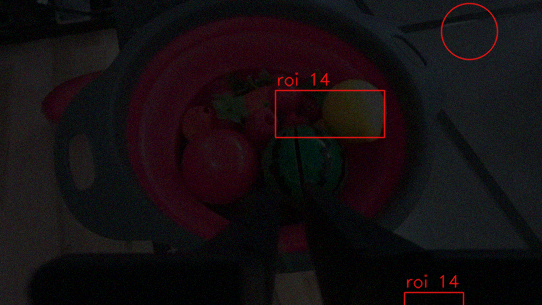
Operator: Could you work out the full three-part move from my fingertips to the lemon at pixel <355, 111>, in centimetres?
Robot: 4.6cm right, then 1.7cm up, then 8.4cm forward
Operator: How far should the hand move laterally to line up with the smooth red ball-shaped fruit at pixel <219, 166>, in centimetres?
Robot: 4.4cm left
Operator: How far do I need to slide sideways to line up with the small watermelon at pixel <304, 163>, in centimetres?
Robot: 1.1cm right
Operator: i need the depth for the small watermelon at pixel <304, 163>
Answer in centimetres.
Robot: Roughly 16.9cm
